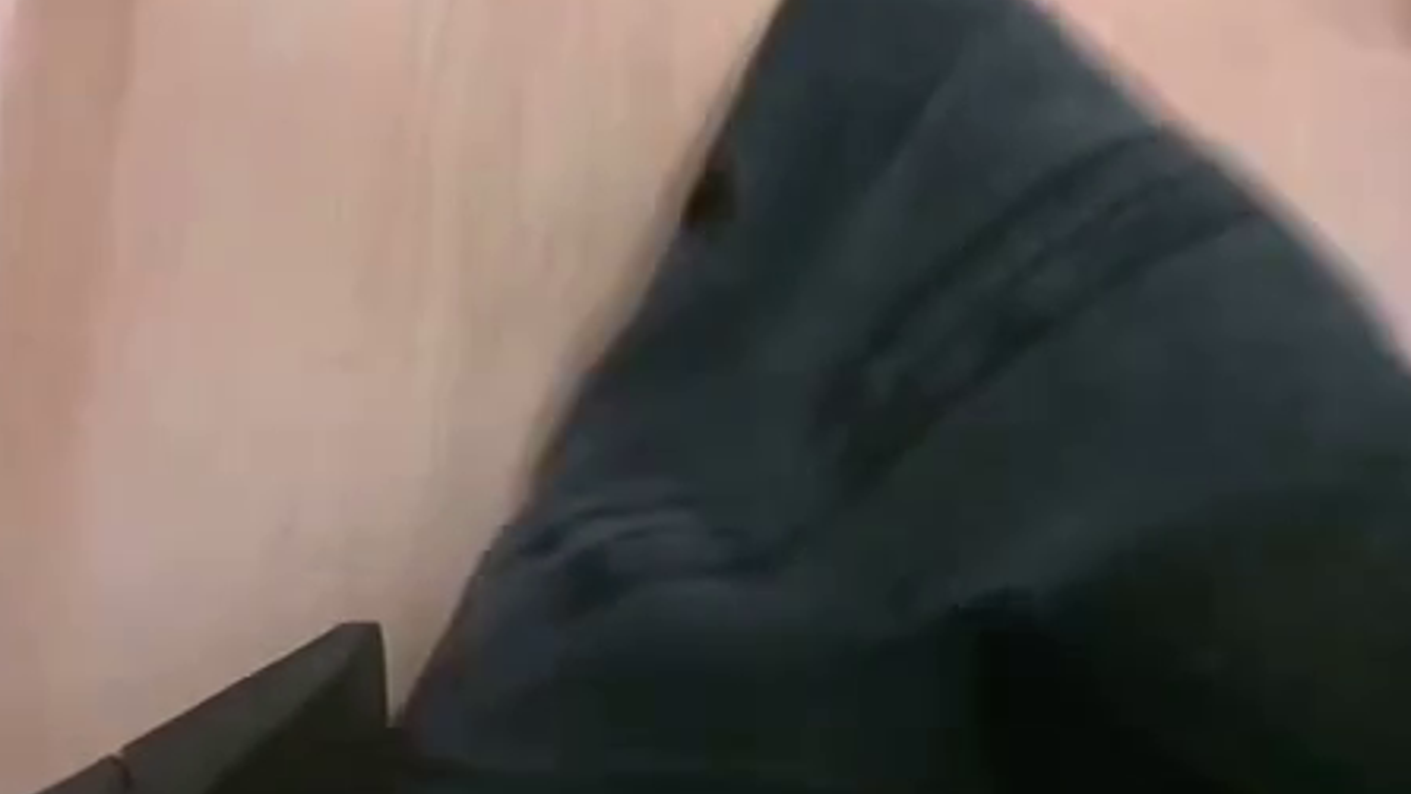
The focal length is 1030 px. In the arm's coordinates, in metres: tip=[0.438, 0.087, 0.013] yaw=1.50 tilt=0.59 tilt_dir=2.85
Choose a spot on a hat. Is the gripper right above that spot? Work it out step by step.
Hat: at (1048, 552)
Where the gripper would land: (697, 669)
Gap right in the picture ≈ 0.027 m
Gap up in the picture ≈ 0.009 m
Picture right, in the arm's axes = (cos(yaw), sin(yaw)) = (cos(1.50), sin(1.50)) = (0.071, 0.997)
Picture up, in the arm's axes = (-sin(yaw), cos(yaw)) = (-0.997, 0.071)
Move = gap right × picture right + gap up × picture up = 0.027 × (0.071, 0.997) + 0.009 × (-0.997, 0.071) = (-0.007, 0.028) m
Goal = tip + move = (0.438, 0.087) + (-0.007, 0.028) = (0.431, 0.115) m
Length of the move = √((-0.007)² + 0.028²) = 0.029 m
Lined up (within 0.02 m)? 0.029 ≥ 0.02, so no
